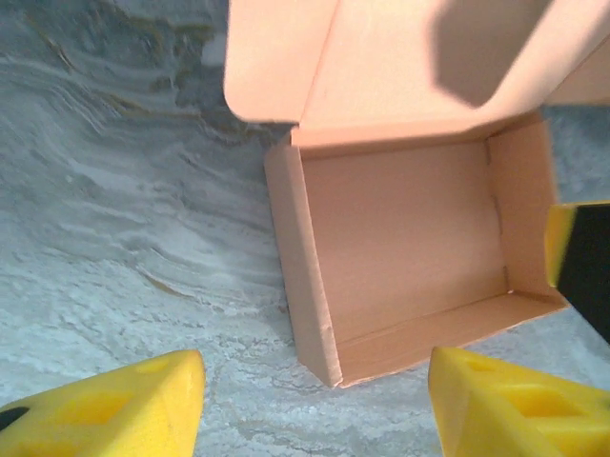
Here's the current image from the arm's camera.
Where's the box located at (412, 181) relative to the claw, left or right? Right.
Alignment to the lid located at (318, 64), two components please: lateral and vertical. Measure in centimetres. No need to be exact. 0 centimetres to the right / 7 centimetres up.
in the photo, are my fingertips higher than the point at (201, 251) No.
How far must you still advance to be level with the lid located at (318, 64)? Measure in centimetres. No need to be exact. Roughly 6 centimetres.
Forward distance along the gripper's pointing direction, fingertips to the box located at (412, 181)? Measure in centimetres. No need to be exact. Roughly 14 centimetres.
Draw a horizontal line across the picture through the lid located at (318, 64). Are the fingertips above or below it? Below.
